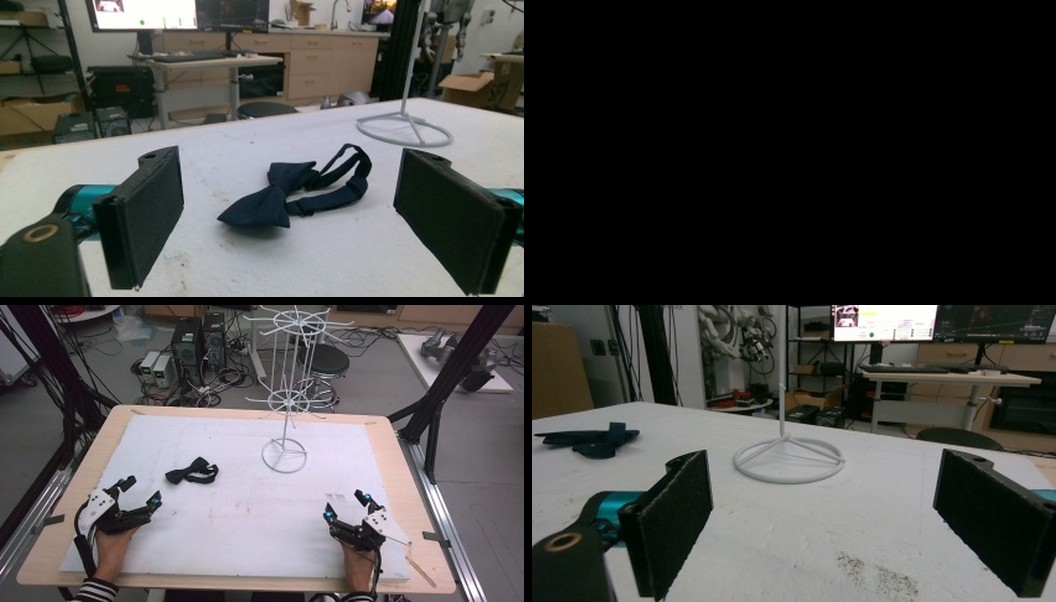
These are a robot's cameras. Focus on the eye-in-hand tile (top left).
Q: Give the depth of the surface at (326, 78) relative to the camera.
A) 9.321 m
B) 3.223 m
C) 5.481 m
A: B
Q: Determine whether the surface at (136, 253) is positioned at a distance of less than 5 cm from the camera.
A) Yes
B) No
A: B
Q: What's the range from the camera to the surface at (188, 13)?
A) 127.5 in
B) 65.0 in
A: B
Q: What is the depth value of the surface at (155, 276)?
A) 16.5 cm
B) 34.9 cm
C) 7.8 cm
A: A
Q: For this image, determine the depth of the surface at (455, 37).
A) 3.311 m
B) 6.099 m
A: A
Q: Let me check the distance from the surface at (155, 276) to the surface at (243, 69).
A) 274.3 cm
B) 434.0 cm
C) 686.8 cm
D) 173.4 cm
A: A
